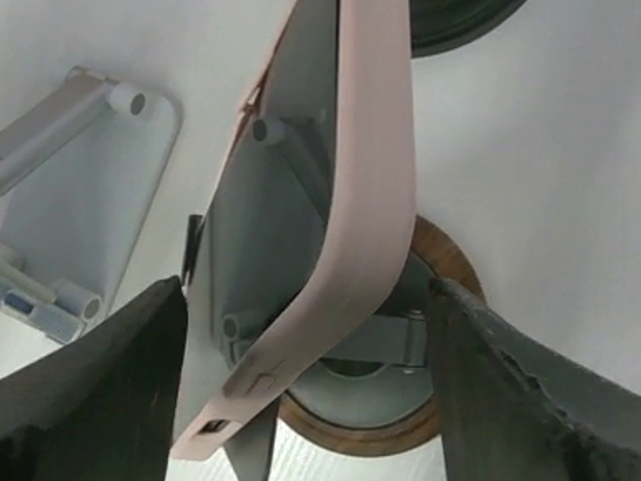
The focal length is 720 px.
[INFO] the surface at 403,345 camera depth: 0.245 m
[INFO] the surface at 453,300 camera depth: 0.128 m
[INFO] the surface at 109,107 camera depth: 0.291 m
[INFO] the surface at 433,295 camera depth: 0.141 m
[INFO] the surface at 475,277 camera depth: 0.259 m
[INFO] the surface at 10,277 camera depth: 0.240 m
